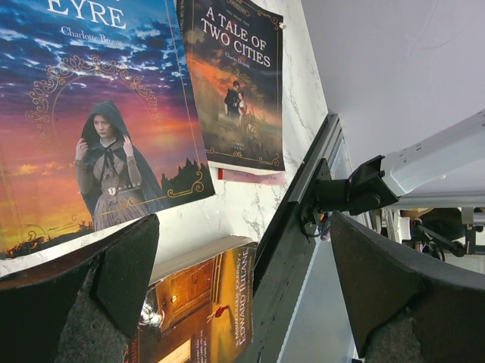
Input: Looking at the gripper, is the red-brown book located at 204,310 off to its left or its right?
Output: Left
